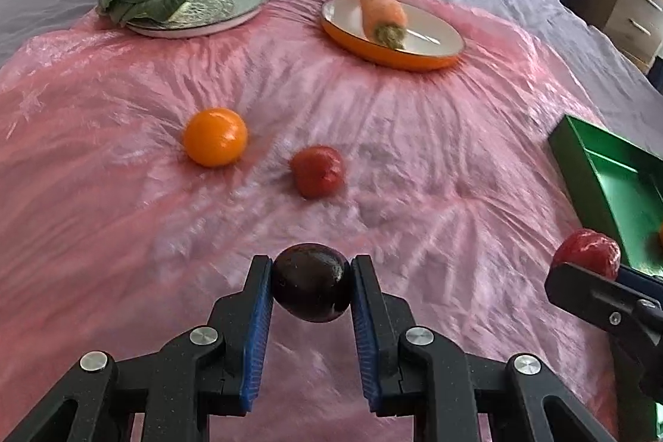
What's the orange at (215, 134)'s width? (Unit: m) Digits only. 0.041
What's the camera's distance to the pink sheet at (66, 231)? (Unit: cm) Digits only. 16.8
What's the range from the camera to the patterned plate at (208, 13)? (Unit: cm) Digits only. 38.4
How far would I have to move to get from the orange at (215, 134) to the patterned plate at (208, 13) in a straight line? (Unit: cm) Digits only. 23.8
